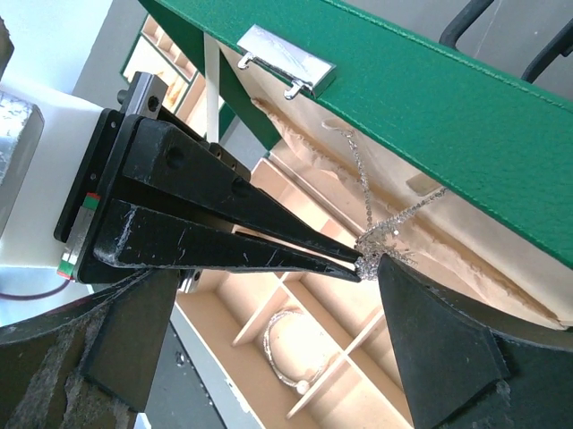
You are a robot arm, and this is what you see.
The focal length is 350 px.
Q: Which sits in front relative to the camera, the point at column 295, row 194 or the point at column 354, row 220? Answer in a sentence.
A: Of the two, the point at column 295, row 194 and the point at column 354, row 220, the one nearest the camera is the point at column 354, row 220.
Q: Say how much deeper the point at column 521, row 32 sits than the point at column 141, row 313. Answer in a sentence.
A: How much farther the point at column 521, row 32 is than the point at column 141, row 313 from the camera: 0.133 m.
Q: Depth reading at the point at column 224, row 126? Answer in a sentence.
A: Along the camera's viewing axis, the point at column 224, row 126 is 0.400 m out.
